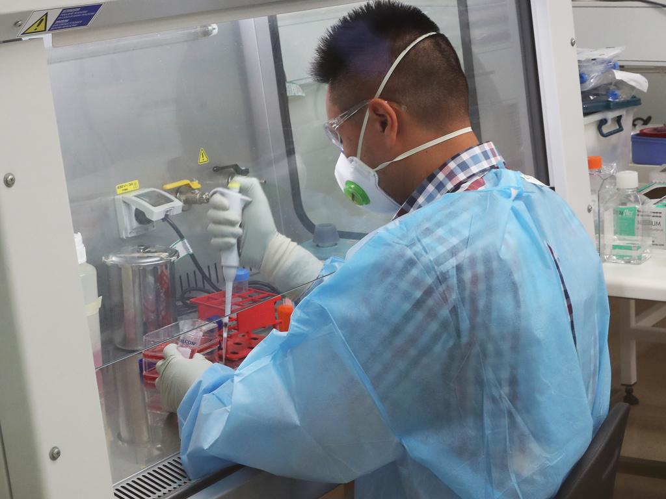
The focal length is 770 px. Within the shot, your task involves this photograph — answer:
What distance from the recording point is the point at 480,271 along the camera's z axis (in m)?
0.95

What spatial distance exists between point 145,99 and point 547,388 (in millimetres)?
779

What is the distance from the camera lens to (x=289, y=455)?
3.31 feet

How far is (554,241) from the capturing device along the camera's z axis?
41.9 inches

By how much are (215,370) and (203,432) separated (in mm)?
101

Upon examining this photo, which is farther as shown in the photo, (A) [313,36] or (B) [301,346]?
(A) [313,36]

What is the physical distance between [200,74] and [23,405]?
70 centimetres

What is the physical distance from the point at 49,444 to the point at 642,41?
244 centimetres

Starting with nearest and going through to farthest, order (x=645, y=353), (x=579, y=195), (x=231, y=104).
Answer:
(x=231, y=104) → (x=579, y=195) → (x=645, y=353)

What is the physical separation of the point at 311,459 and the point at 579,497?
13.8 inches

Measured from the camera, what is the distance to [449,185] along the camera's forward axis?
1133mm

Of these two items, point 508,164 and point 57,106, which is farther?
point 508,164

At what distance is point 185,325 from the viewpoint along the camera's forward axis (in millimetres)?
1282

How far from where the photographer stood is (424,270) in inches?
37.4

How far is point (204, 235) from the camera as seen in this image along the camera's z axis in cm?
133

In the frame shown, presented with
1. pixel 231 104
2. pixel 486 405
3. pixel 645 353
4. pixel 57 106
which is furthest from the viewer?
pixel 645 353

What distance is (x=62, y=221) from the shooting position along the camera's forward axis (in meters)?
0.85

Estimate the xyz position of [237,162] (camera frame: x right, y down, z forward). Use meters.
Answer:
(-0.17, -0.16, 1.41)

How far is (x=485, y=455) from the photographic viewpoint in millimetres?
980

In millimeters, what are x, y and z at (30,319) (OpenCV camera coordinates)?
(-325, 75, 825)

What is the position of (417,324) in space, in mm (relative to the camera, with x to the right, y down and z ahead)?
(104, 93, 951)

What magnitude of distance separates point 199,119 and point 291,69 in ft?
0.79

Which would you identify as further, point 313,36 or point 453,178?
point 313,36
